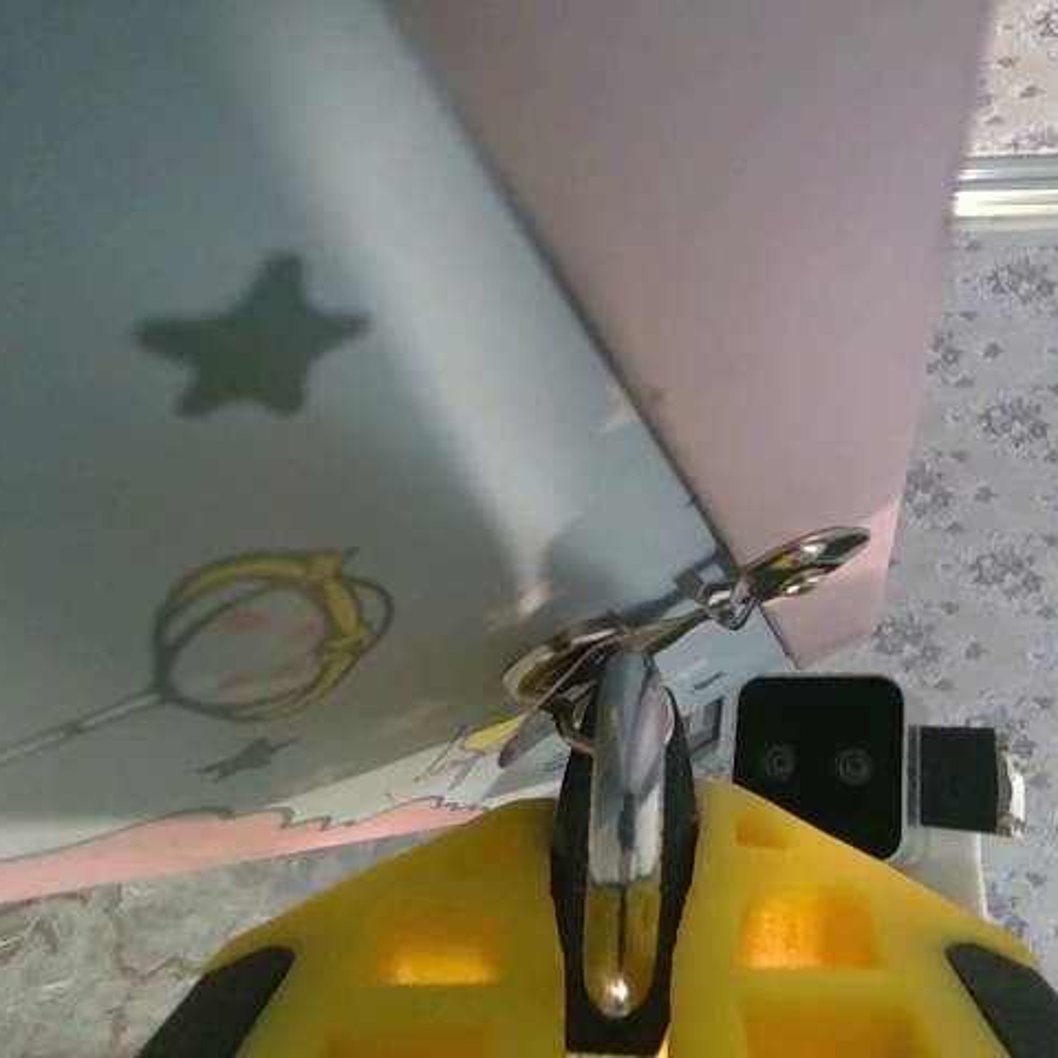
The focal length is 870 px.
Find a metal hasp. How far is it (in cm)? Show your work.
Pixel: (635, 710)
Edges: (616, 1017), (638, 654)
Apparent span = √((638 - 616)² + (1017 - 654)²) = 364 px
Real span ≈ 2.8 cm
Depth = focal length × real span / apparent span = 870 × 2.8 / 364 = 6.7 cm
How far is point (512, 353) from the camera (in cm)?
4.4
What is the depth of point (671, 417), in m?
0.05
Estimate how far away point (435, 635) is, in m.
0.07
